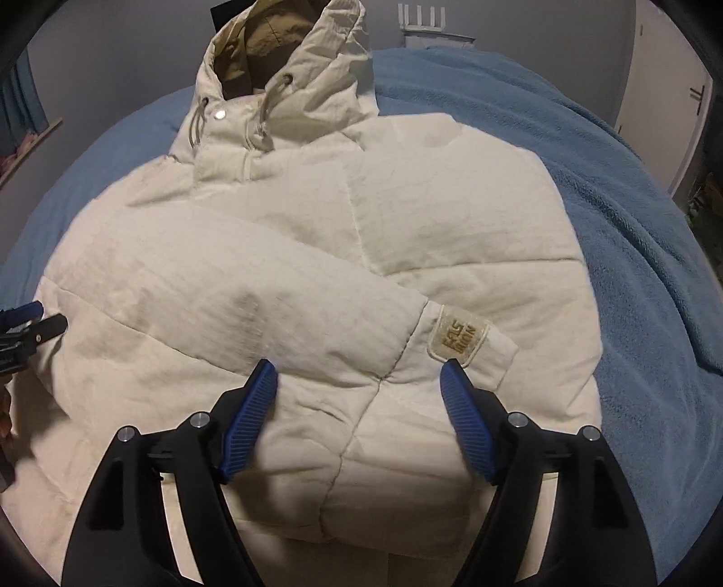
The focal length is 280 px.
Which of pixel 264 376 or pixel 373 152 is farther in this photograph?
pixel 373 152

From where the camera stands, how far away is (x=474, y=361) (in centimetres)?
10.8

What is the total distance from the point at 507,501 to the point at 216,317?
127 millimetres

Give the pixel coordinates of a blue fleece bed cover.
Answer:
(642, 235)

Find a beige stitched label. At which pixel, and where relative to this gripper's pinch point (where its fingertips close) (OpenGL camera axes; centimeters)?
[461, 339], offset (4.1, 1.9, 2.0)

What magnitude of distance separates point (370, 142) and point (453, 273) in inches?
5.72

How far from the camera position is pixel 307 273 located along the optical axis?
0.123 m

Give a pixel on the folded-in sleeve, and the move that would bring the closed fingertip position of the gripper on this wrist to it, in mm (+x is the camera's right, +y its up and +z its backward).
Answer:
(253, 298), offset (-47, 36, 13)

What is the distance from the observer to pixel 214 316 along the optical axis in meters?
0.115

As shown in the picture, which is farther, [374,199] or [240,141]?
[240,141]

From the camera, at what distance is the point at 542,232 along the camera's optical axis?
13.1cm

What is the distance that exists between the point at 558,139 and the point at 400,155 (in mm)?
227

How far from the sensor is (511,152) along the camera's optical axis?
18.6 cm

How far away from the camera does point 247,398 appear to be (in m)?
0.086

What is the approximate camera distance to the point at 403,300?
11.6 cm

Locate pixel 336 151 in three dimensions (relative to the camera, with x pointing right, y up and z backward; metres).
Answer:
(-0.019, 0.119, -0.207)

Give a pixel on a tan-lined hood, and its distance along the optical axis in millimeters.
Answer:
(325,74), 201 millimeters

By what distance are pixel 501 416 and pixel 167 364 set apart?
0.145 metres

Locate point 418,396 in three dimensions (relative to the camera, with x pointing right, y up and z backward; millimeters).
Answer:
(24, -41, -108)

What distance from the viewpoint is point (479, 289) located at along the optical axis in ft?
0.395

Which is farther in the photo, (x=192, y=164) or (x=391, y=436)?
(x=192, y=164)
